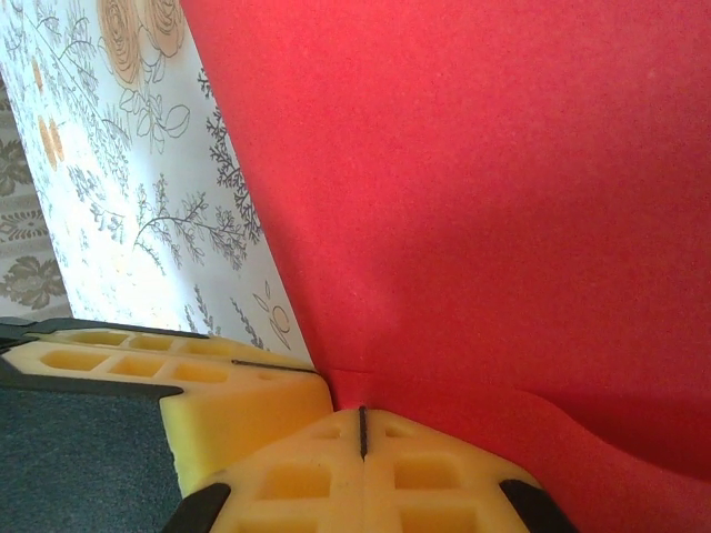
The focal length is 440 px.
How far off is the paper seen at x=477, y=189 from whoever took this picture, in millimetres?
58 mm
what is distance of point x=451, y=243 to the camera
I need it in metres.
0.064 m
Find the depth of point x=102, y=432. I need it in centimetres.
6.8 cm
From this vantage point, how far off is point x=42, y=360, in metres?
0.081 m
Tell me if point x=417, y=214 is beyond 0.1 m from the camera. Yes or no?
No
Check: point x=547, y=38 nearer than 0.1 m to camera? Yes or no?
Yes
